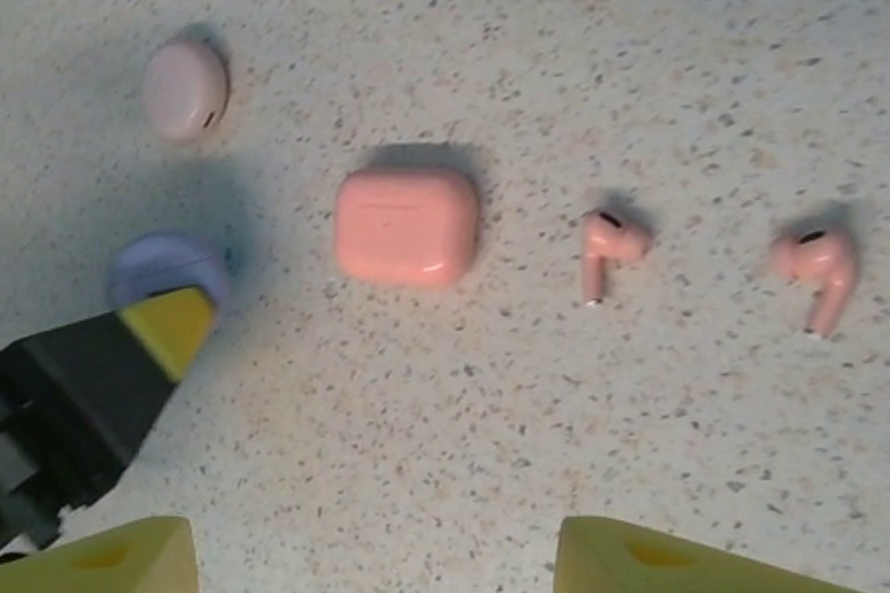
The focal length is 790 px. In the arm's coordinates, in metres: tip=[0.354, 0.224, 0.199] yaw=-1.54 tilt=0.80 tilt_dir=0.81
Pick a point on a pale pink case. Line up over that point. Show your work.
Pale pink case: at (406, 222)
Spot straight below the gripper: (726, 408)
Offset right in the image: about -0.103 m
Offset up in the image: about 0.064 m
Image right, in the arm's axes = (cos(yaw), sin(yaw)) = (cos(-1.54), sin(-1.54)) = (0.031, -1.000)
Image up, in the arm's axes = (-sin(yaw), cos(yaw)) = (1.000, 0.031)
Move = offset right * image right + offset up * image up = -0.103 * (0.031, -1.000) + 0.064 * (1.000, 0.031) = (0.061, 0.105) m
Target = tip + move = (0.354, 0.224) + (0.061, 0.105) = (0.415, 0.329) m
Length of the move = sqrt(0.061^2 + 0.105^2) = 0.121 m
Already lined up (within 0.02 m)? 0.121 >= 0.02, so no
